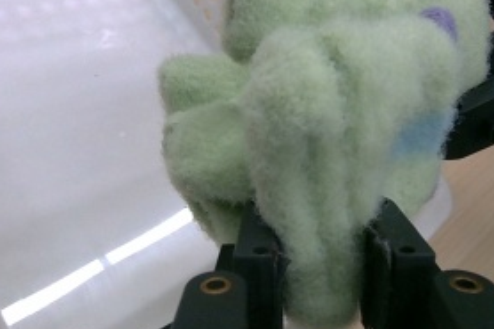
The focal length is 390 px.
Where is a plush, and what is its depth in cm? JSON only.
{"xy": [310, 120], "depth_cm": 7.1}
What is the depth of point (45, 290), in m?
0.18
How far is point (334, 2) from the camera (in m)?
0.09
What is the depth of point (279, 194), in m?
0.08
